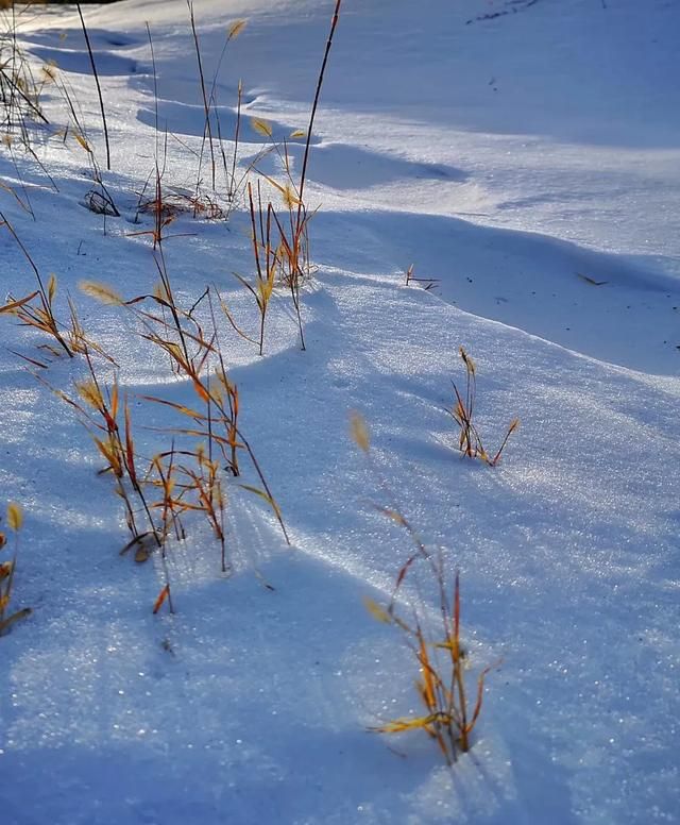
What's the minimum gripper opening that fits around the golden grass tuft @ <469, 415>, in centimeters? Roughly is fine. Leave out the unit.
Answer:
7
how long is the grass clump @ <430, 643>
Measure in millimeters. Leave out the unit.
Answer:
299
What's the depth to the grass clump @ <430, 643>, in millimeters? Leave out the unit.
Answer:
1055
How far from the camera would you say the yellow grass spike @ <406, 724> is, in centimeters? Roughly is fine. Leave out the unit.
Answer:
98
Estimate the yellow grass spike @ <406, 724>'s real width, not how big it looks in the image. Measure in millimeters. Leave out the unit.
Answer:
10
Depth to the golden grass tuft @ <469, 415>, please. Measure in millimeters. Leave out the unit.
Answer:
1460
